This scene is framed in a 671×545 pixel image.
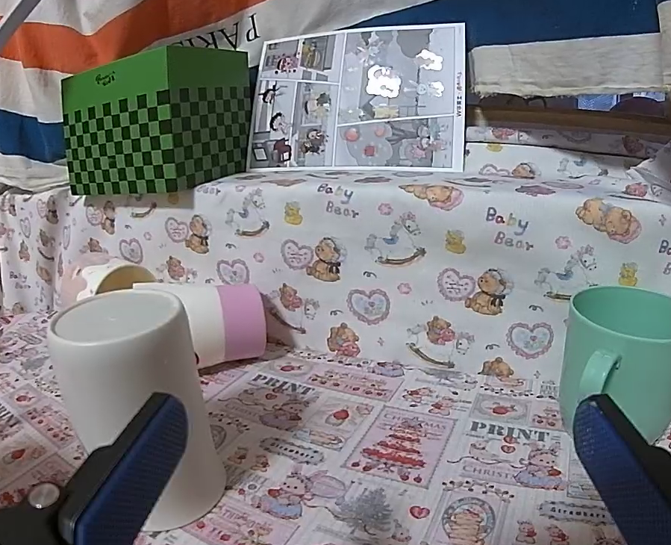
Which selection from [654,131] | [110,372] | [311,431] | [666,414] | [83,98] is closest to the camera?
[110,372]

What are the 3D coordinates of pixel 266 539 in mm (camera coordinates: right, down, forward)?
(-38, 135, 204)

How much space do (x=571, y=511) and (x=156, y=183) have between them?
40.9 centimetres

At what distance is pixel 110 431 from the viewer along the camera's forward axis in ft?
0.616

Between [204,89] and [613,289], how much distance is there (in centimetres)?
38.8

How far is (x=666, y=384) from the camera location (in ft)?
0.668

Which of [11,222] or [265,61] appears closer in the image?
[265,61]

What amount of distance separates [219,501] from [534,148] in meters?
0.381

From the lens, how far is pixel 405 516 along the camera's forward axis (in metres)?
0.215

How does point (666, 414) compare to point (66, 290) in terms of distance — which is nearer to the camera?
point (666, 414)

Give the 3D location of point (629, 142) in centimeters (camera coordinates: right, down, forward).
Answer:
(27.6, -12.4, 35.8)

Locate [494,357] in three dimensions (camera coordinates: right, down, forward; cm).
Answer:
(12.5, 6.9, 34.4)

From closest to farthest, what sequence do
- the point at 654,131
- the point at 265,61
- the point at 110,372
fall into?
1. the point at 110,372
2. the point at 654,131
3. the point at 265,61

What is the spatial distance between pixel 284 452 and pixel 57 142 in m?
0.508

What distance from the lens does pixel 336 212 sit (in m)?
0.356

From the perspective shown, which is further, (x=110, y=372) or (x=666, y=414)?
(x=666, y=414)

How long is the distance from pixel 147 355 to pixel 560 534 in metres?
0.218

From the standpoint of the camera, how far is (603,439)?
0.276ft

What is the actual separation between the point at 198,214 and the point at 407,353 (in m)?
0.224

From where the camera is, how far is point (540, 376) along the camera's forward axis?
333mm

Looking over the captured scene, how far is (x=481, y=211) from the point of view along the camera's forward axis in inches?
12.16

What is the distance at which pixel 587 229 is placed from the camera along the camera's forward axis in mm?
282

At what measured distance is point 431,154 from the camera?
1.354 feet
